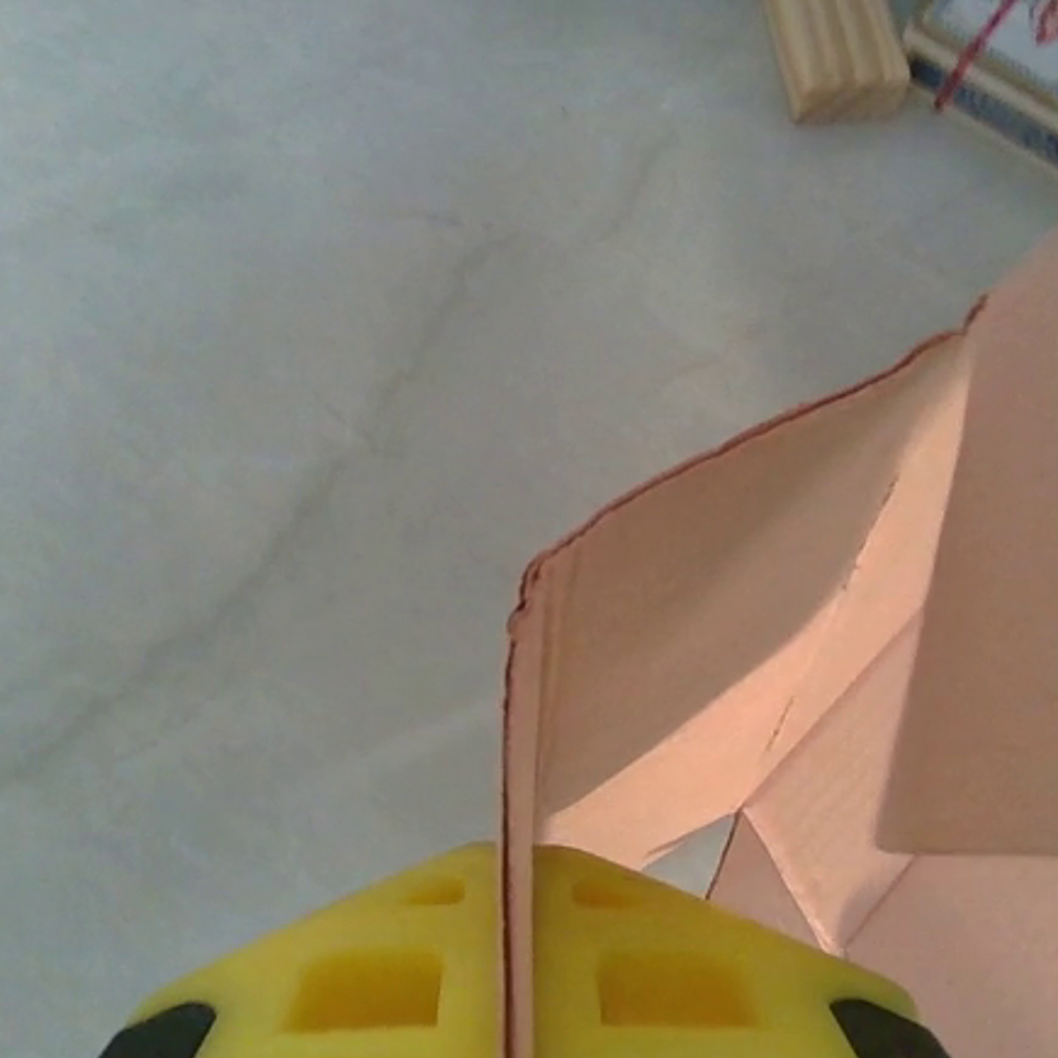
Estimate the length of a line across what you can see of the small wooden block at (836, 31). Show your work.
Actual size ≈ 3.2 cm
Edge pixels: (777, 46), (891, 19)
Size in the image = √((891 - 777)² + (46 - 19)²) = 117 px
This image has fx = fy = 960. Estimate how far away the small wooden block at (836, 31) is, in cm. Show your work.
Distance from the camera = focal length · actual size / size in the image = 960 · 3.2 / 117 = 26.3 cm
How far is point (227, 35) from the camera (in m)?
0.275
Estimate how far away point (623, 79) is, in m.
0.273
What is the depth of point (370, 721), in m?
0.216
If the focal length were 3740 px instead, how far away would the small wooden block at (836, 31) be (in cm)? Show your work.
Distance from the camera = focal length · actual size / size in the image = 3740 · 3.2 / 117 = 102.3 cm
